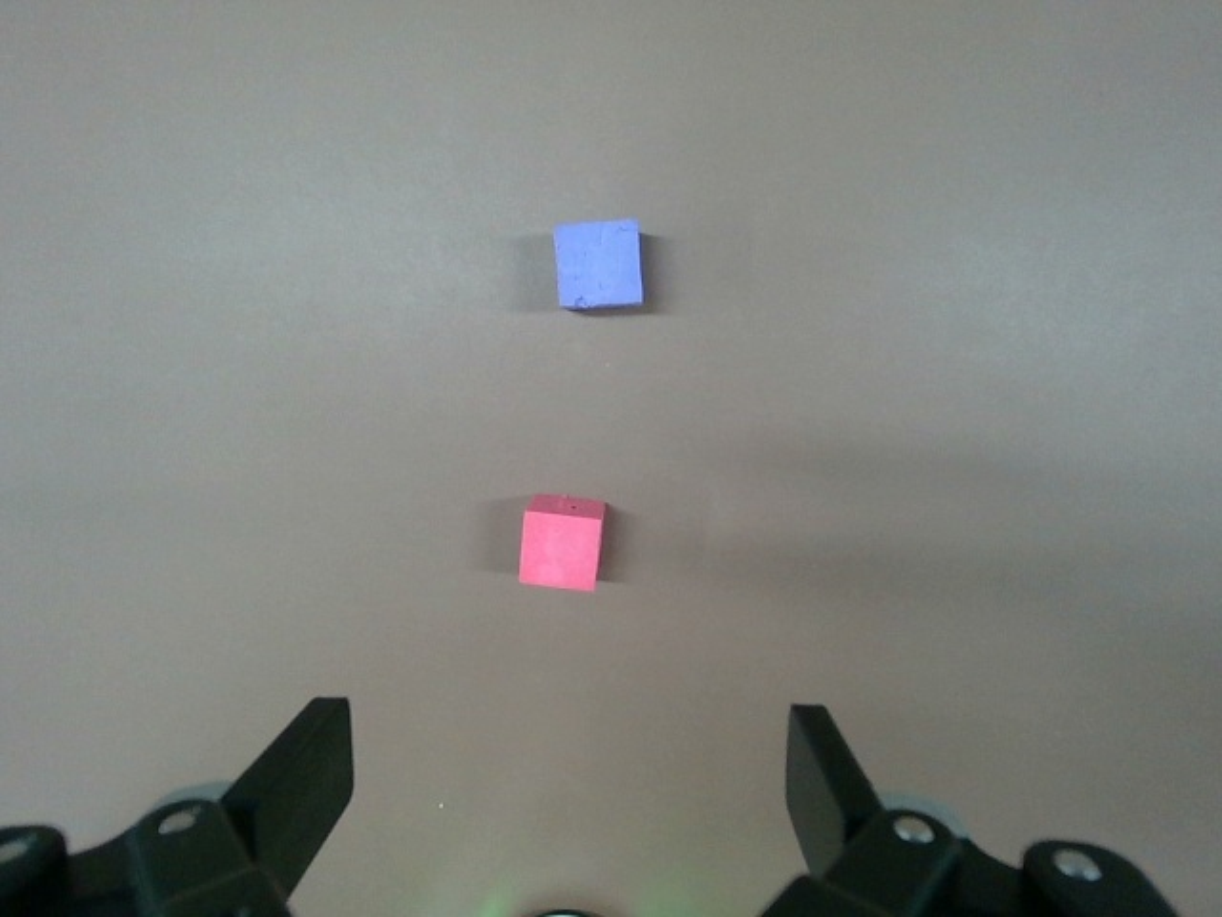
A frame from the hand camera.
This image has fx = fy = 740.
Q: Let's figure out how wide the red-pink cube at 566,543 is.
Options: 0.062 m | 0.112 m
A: 0.062 m
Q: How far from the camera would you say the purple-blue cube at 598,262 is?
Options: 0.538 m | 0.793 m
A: 0.538 m
